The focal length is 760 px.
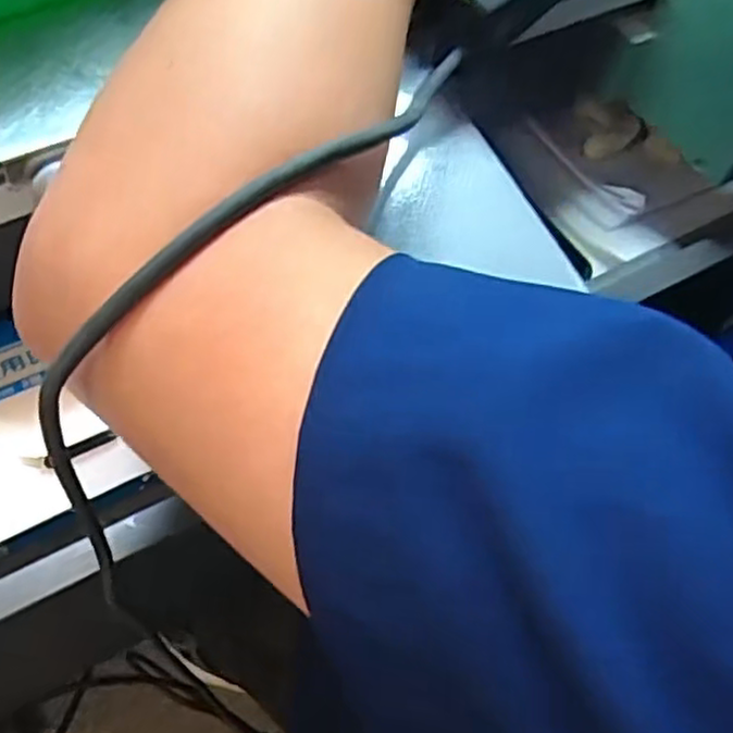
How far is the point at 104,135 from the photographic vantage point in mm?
189

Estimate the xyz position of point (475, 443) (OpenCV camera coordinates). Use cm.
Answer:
(1.9, 1.5, 14.1)

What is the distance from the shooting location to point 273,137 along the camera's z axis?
18.5 cm

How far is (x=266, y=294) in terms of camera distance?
0.527 feet

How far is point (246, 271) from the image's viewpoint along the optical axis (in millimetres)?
164

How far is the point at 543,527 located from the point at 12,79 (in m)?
0.236

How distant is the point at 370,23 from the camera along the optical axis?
0.219 m

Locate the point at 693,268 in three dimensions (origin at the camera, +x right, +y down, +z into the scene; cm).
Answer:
(15.4, -4.3, 39.8)

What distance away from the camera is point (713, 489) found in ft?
0.434

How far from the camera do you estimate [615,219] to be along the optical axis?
0.441 m

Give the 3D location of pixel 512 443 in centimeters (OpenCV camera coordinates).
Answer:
(2.5, 1.5, 14.1)

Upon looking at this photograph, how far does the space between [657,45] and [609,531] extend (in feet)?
1.076

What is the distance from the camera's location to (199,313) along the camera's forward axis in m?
0.163

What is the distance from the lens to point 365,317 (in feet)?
0.528
